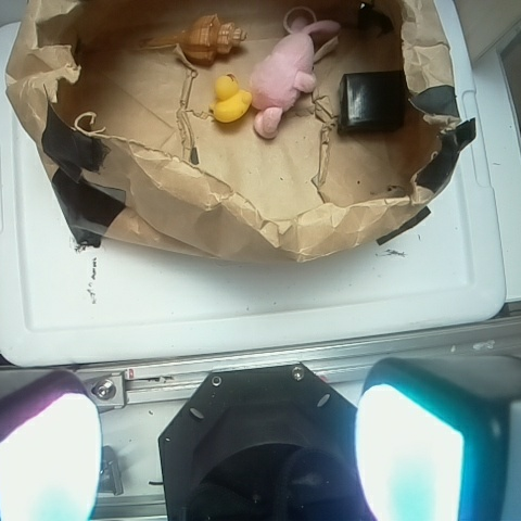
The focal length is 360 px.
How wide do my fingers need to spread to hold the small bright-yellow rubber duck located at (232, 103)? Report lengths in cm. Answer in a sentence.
The true width of the small bright-yellow rubber duck located at (232, 103) is 2.7 centimetres.
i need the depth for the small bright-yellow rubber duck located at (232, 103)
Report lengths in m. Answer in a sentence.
The small bright-yellow rubber duck located at (232, 103) has a depth from the camera of 0.270 metres.
